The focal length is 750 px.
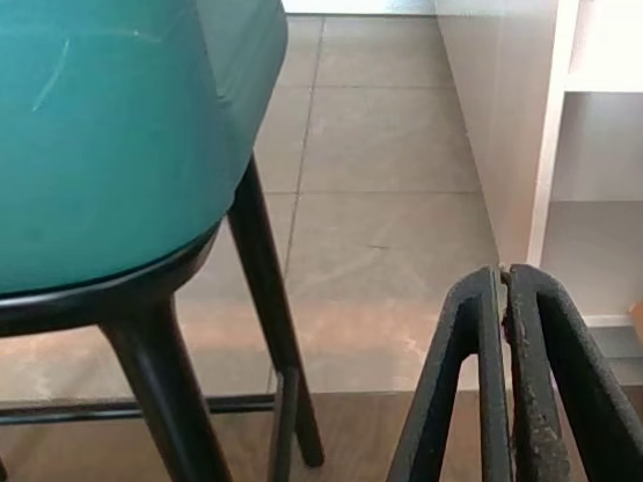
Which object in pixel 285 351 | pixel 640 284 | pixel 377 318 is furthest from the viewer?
pixel 377 318

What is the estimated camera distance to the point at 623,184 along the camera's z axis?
47.10 inches

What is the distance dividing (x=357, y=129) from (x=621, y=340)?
92.8 cm

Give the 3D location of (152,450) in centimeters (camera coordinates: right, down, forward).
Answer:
(-21.5, 27.5, 99.5)

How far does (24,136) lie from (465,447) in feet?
2.530

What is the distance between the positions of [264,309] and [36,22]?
0.528 meters

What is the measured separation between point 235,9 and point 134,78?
24.3cm

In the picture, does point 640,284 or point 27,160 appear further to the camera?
point 640,284

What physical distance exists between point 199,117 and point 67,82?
2.55 inches

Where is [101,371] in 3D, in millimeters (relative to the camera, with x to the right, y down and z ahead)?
(-310, 191, 1125)

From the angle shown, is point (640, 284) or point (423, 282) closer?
point (640, 284)

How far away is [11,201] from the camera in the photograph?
31.6 centimetres

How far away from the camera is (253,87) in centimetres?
49.2

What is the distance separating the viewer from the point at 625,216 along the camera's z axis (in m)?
1.166

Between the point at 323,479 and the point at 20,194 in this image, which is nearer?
the point at 20,194

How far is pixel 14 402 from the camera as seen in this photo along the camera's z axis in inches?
42.60

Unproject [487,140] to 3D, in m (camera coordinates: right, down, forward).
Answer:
(0.288, -0.170, 1.260)

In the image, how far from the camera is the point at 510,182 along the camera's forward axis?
1.061 meters

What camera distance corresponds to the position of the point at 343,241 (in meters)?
1.386

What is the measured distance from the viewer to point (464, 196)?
150.2 cm

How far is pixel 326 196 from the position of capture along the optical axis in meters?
1.534

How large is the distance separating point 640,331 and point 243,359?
571 mm

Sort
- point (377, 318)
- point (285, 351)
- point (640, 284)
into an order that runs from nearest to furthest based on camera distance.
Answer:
point (285, 351)
point (640, 284)
point (377, 318)
